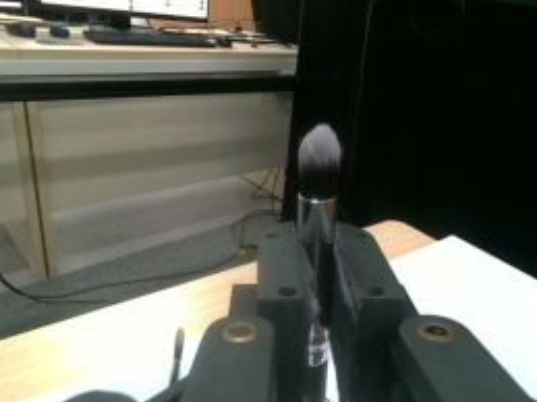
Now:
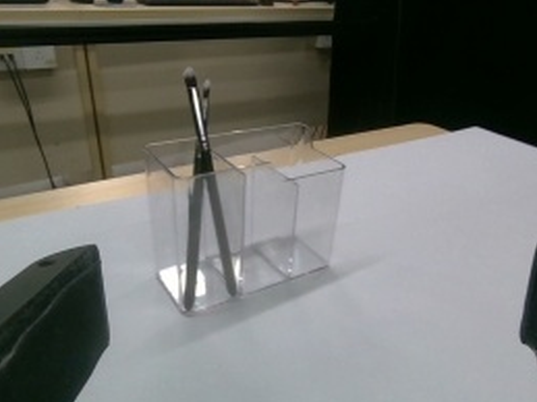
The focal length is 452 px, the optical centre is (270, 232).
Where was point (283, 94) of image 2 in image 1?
[238, 137]
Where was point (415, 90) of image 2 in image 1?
[375, 147]
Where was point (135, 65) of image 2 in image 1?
[80, 107]
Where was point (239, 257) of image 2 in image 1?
out of view
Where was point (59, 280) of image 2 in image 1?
on the gripper
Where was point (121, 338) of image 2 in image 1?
out of view
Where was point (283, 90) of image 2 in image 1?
[239, 133]
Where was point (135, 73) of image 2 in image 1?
[80, 115]
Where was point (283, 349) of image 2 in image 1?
out of view
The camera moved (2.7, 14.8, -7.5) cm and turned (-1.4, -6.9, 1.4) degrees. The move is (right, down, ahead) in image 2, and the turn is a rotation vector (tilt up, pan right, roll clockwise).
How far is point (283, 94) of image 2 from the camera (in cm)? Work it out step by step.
In image 1: (238, 137)
Lens distortion: small
Corrected for the turn = (238, 137) rotated by (1.4, 6.9, -1.4) degrees = (290, 126)
Disparity in y = 126 - 94 = 32 px
Pixels from centre = 126 - 232 = -106 px
Depth = (focal length * move down - pixels from centre * move ahead) / disparity = (452 * 14.8 - (-106) * (-7.5)) / 32 = (6689.6 - 795) / 32 = 5894.6 / 32 = 184.2 cm
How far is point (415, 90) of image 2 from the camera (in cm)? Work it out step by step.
In image 1: (375, 147)
Lens distortion: small
Corrected for the turn = (375, 147) rotated by (1.4, 6.9, -1.4) degrees = (433, 129)
Disparity in y = 129 - 90 = 39 px
Pixels from centre = 129 - 232 = -103 px
Depth = (focal length * move down - pixels from centre * move ahead) / disparity = (452 * 14.8 - (-103) * (-7.5)) / 39 = (6689.6 - 772.5) / 39 = 5917.1 / 39 = 151.7 cm
